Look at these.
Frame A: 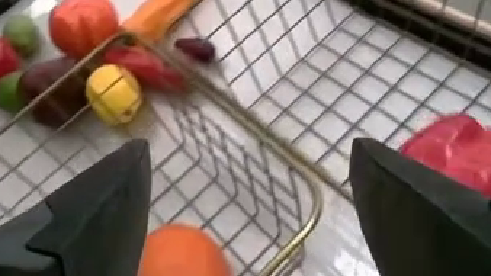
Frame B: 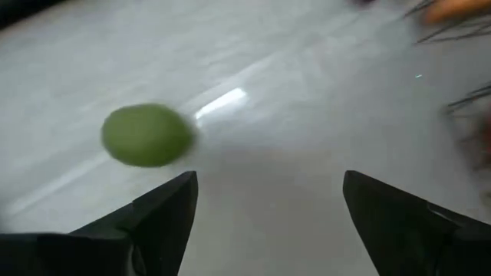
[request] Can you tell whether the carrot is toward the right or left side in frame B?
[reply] right
